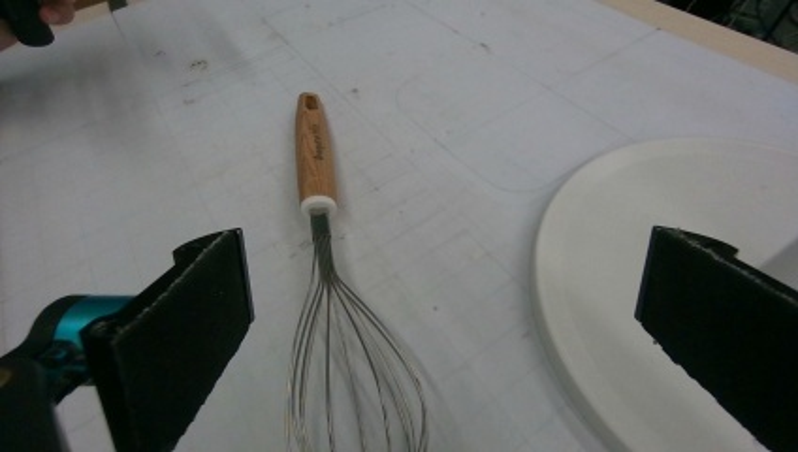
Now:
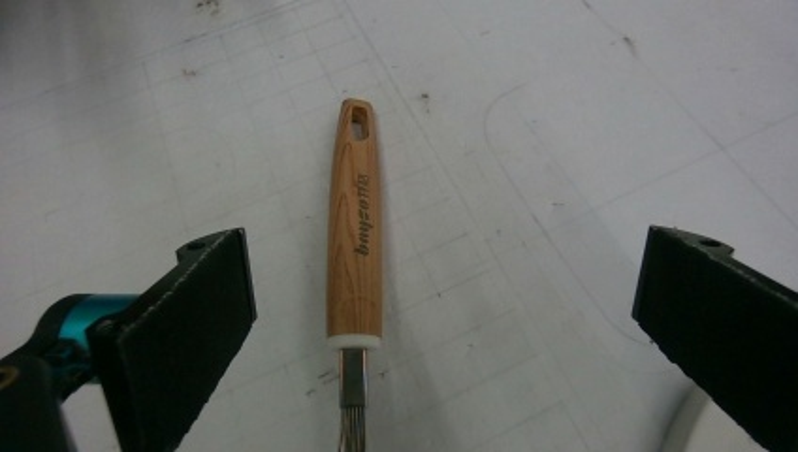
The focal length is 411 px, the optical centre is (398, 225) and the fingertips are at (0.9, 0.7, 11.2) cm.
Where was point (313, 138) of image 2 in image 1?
[280, 122]
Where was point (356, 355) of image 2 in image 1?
[321, 215]
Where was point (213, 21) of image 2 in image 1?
[203, 72]
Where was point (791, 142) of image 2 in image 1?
[589, 80]
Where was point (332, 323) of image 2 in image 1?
[302, 194]
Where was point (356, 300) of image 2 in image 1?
[317, 180]
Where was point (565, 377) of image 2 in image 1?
[466, 217]
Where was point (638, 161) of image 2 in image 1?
[498, 102]
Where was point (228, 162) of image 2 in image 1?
[221, 144]
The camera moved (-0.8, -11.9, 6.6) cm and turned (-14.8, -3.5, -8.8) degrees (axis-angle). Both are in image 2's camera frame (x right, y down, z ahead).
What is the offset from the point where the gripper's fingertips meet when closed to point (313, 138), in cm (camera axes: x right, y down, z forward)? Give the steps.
In image 1: (280, 122)
Lens distortion: small
With the camera's turn undone = (280, 122) rotated by (14.8, 3.5, 8.8) degrees = (323, -16)
Parallax in y = -16 - 138 = -154 px
Pixels from centre = -16 - 225 = -241 px
Depth = (focal length · move down - pixels from centre · move ahead) / parallax = (411 · (-11.9) - (-241) · 6.6) / (-154) = (-4890.9 - (-1590.6)) / (-154) = -3300.3 / (-154) = 21.4 cm
Right of the camera = (x - centre x) · depth / focal length = (313 - 398) · 21.4 / 411 = -4.4 cm
Down from the camera = (y - centre y) · depth / focal length = (138 - 225) · 21.4 / 411 = -4.5 cm
From the fingertips = (right, down, depth) - fingertips = (-4.4, -4.5, 21.4) - (0.9, 0.7, 11.2) = (-5.3, -5.2, 10.2) cm
Between the fingers? no
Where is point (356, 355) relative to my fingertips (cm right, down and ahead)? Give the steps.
In image 1: (321, 215)
Lens distortion: small
With the camera's turn undone = (321, 215) rotated by (14.8, 3.5, 8.8) degrees = (355, 96)
Parallax in y = 96 - 355 = -259 px
Pixels from centre = 96 - 225 = -129 px
Depth = (focal length · move down - pixels from centre · move ahead) / parallax = (411 · (-11.9) - (-129) · 6.6) / (-259) = (-4890.9 - (-851.4)) / (-259) = -4039.5 / (-259) = 15.6 cm
Right of the camera = (x - centre x) · depth / focal length = (356 - 398) · 15.6 / 411 = -1.6 cm
Down from the camera = (y - centre y) · depth / focal length = (355 - 225) · 15.6 / 411 = 4.9 cm
From the fingertips = (right, down, depth) - fingertips = (-1.6, 4.9, 15.6) - (0.9, 0.7, 11.2) = (-2.5, 4.2, 4.4) cm
Between the fingers? no
